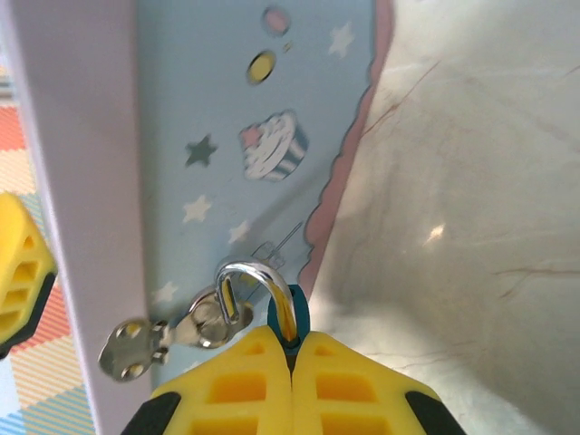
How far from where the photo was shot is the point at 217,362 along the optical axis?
0.246 ft

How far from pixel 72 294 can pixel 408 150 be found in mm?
81

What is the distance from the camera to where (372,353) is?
111 millimetres

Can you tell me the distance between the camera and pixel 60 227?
0.202 feet

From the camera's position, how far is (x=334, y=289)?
120mm

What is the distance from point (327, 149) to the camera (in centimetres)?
9.2

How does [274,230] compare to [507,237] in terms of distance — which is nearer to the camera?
[507,237]

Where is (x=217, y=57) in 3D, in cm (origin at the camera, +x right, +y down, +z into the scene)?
(-1.2, -2.9, 6.3)

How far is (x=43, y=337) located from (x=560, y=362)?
0.716 m

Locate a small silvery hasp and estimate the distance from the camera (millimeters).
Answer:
(196,323), 95 millimeters

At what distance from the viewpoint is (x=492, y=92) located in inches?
2.71

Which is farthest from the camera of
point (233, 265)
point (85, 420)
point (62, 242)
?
point (85, 420)

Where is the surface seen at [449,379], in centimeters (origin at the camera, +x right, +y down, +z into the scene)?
(4.2, 4.1, 8.9)

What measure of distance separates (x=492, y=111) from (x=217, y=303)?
78 mm

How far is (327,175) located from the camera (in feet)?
0.321

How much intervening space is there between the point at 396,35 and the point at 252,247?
2.46 inches

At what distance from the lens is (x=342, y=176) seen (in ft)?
0.335

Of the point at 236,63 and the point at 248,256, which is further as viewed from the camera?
the point at 248,256
